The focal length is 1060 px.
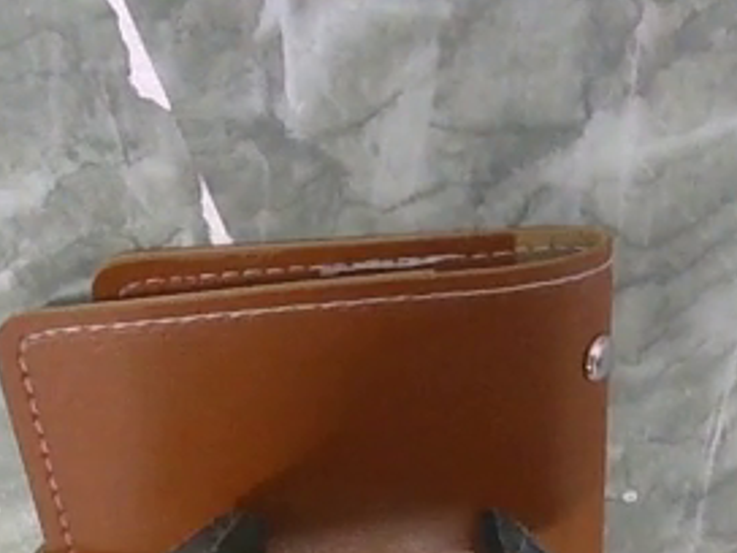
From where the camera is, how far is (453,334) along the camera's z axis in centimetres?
13.9

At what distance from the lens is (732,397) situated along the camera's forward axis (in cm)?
16.4

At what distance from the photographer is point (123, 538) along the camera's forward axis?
14.3 centimetres

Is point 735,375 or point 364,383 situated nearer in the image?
point 364,383

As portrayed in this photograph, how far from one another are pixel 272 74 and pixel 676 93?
0.054 m

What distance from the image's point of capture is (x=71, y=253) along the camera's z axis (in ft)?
0.473

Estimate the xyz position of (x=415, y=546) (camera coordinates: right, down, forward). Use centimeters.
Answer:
(0.7, 3.8, 14.7)

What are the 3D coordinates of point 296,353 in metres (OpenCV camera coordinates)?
(-0.009, 0.010, 0.137)

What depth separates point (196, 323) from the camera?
0.136m

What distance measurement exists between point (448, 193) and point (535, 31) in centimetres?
2.4

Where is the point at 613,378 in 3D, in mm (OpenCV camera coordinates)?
(37, 16, 160)

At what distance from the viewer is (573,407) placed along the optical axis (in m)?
0.145

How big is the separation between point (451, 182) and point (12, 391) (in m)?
0.064

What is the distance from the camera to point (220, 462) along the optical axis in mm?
141

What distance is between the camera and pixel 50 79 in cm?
13.7

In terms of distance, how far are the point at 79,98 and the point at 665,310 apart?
0.285 ft

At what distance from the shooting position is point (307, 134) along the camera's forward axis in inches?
5.62

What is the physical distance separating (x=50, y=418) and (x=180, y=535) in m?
0.024

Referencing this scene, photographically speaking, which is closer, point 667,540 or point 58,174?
point 58,174

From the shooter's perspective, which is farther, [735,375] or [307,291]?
[735,375]
